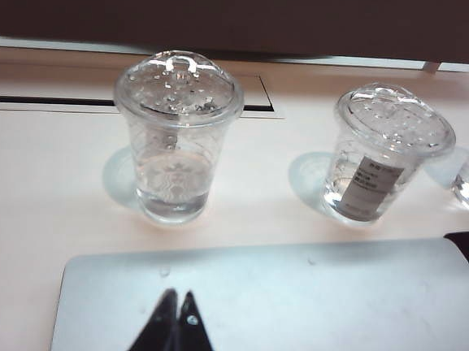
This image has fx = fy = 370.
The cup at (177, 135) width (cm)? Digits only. 8.2
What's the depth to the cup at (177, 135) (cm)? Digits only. 25.4
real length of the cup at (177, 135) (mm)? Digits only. 137
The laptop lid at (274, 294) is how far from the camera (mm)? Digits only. 269
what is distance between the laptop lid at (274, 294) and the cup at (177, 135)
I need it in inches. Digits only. 5.3
